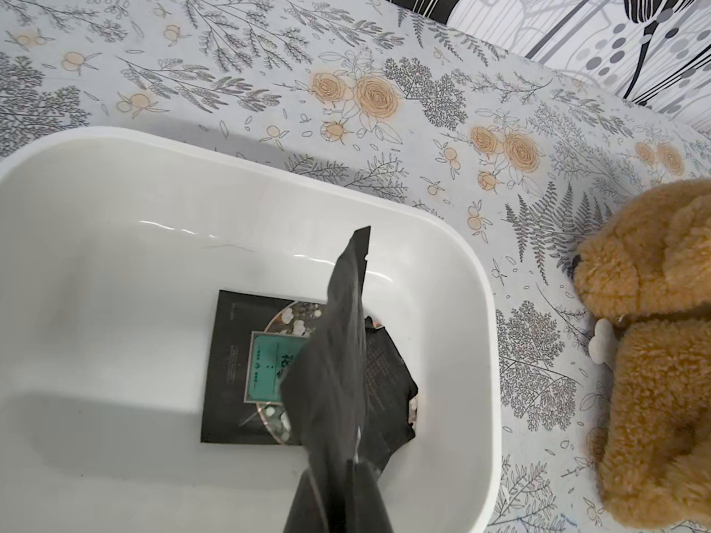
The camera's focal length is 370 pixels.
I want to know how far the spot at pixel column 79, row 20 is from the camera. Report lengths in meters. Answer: 0.243 metres
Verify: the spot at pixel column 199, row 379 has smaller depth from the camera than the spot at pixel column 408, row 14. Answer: yes
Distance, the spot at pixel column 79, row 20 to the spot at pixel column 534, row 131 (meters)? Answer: 0.389 metres
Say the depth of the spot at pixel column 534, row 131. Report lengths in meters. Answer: 0.381 metres
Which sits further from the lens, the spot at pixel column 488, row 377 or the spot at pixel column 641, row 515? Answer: the spot at pixel column 641, row 515
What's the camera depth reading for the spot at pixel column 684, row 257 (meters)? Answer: 0.261 metres
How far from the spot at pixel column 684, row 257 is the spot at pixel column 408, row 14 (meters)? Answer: 0.297 metres
